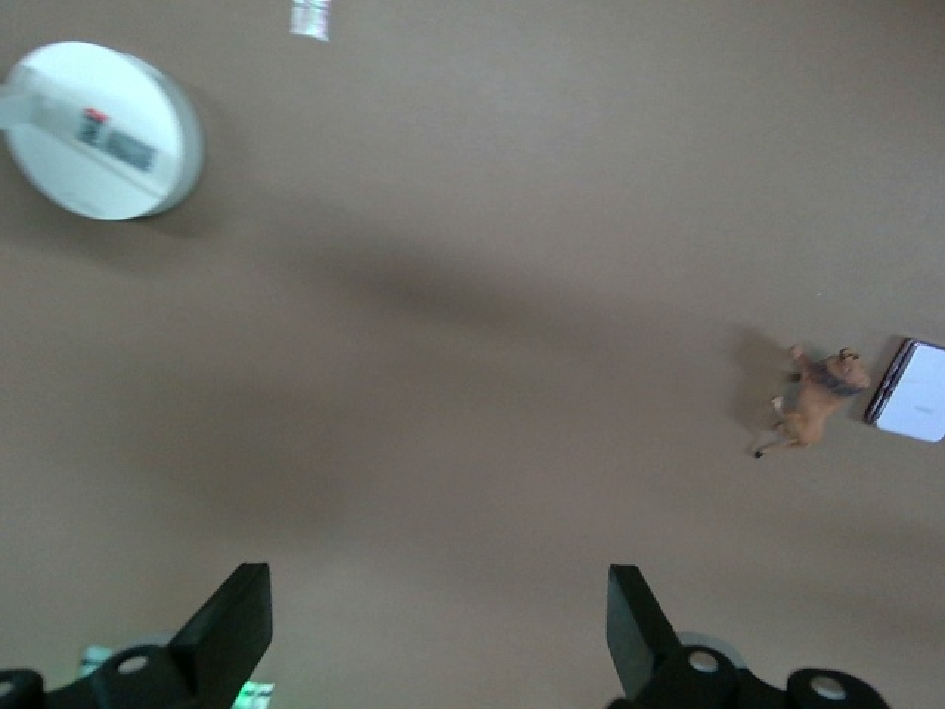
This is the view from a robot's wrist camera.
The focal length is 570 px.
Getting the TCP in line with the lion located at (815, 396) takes 29.3 cm to the right and 0.5 cm up.
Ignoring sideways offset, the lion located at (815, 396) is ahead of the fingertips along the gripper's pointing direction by 31.3 cm.
